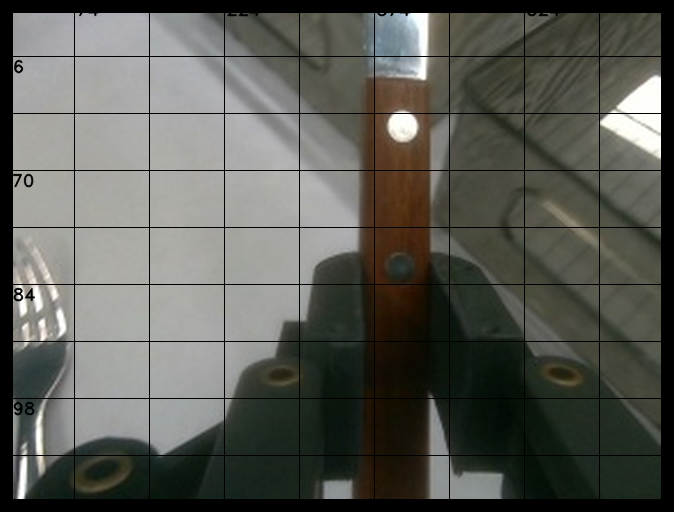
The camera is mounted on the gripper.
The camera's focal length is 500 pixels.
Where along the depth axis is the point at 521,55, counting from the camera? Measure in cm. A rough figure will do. 17 cm
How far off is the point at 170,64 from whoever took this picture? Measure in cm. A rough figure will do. 27 cm
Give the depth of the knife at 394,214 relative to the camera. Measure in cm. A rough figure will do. 9 cm
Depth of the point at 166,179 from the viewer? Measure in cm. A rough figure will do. 23 cm
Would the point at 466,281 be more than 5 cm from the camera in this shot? Yes
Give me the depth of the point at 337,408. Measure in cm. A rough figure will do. 7 cm
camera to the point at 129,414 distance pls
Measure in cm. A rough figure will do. 19 cm
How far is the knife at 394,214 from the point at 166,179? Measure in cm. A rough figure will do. 17 cm
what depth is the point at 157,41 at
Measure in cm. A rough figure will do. 28 cm
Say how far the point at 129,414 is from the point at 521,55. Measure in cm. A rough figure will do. 19 cm
